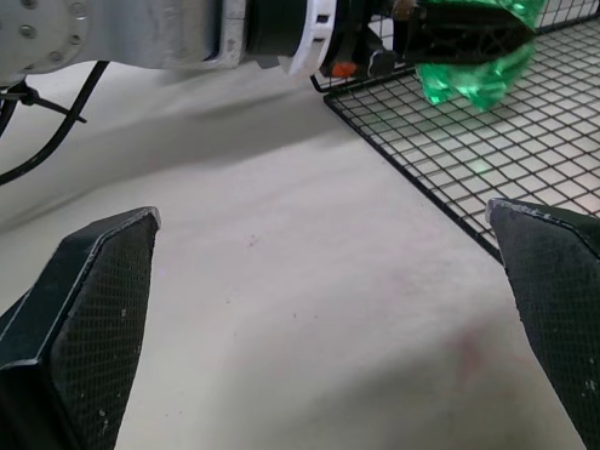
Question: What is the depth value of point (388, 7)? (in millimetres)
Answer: 199 mm from the camera.

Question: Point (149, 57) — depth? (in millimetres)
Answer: About 185 mm from the camera.

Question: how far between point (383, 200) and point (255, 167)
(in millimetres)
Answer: approx 78 mm

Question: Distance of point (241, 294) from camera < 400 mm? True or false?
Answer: True

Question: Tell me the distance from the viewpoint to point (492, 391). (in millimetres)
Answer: It's about 160 mm away.

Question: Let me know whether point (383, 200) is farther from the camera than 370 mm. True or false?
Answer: False

